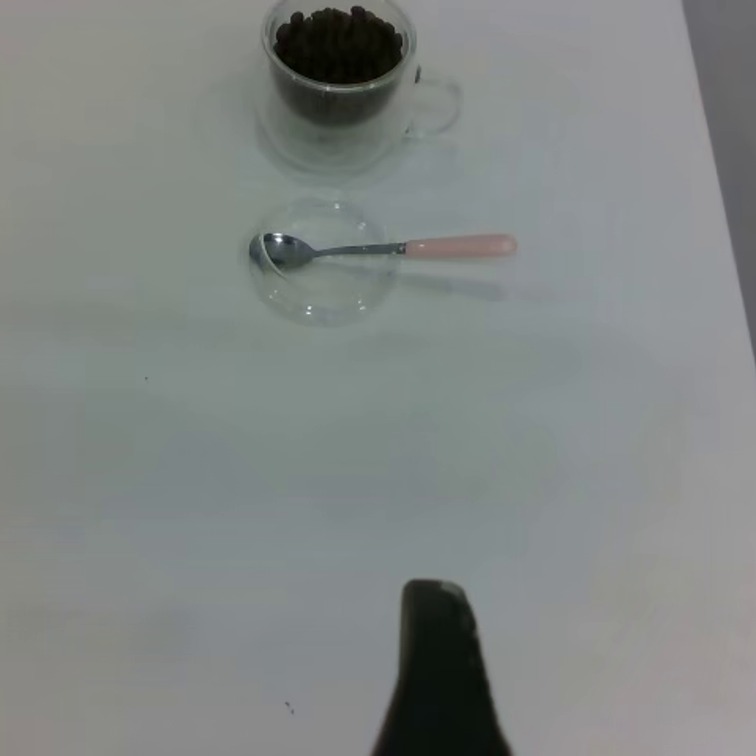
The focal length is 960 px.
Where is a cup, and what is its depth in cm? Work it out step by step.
Pixel: (324, 125)
Endpoints: (258, 85), (456, 85)
Apparent size = 456 - 258 = 198 px
Actual size: about 12.8 cm
Distance from the camera = focal length * actual size / apparent size = 960 * 12.8 / 198 = 62.1 cm
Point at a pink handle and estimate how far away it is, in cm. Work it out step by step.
Pixel: (471, 247)
Endpoints: (406, 248), (516, 244)
Apparent size = sqrt((516 - 406)^2 + (248 - 244)^2) = 110 px
Actual size: about 6.2 cm
Distance from the camera = focal length * actual size / apparent size = 960 * 6.2 / 110 = 54.1 cm
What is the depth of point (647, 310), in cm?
54.9
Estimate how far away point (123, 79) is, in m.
0.61
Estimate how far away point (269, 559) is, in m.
0.47
